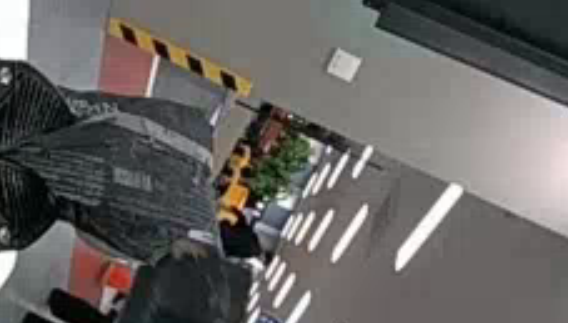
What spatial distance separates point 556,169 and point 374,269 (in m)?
3.545

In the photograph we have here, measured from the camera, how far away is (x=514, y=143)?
2.502 meters

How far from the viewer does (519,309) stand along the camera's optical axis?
10.438 feet

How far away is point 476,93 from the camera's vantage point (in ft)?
8.015

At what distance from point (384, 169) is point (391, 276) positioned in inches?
70.71

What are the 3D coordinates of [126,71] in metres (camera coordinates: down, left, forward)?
(-0.616, 1.077, 3.612)

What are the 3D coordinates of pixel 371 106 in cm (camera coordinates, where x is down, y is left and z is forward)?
(-26.3, -40.9, 261.2)

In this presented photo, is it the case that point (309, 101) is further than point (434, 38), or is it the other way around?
point (309, 101)

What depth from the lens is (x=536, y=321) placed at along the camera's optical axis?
296.3 cm

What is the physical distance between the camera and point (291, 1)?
2.439 meters

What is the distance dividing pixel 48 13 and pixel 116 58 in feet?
4.123

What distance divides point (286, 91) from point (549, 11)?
53.05 inches

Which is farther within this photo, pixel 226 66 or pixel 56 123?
pixel 226 66

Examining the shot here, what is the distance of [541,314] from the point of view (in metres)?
2.964

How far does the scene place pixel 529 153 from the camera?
98.97 inches

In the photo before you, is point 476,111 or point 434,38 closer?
point 434,38

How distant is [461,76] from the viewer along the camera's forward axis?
2418 mm

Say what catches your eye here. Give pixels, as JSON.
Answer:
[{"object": "black packet", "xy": [136, 169]}]
